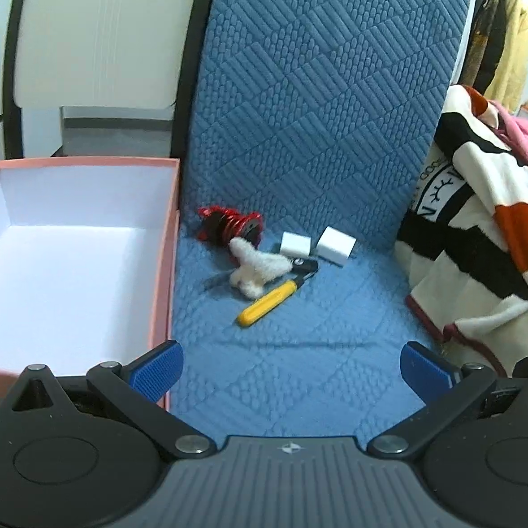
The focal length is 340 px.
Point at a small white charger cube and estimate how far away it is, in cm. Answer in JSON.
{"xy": [334, 246], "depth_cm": 51.4}
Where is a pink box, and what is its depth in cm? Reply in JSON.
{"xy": [55, 254], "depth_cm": 39.5}
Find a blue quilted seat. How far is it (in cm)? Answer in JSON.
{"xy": [322, 86], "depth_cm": 41.3}
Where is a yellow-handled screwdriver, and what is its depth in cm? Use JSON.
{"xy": [270, 301], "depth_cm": 40.7}
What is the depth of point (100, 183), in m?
0.417
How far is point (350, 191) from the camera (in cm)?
51.3
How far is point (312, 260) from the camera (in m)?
0.494
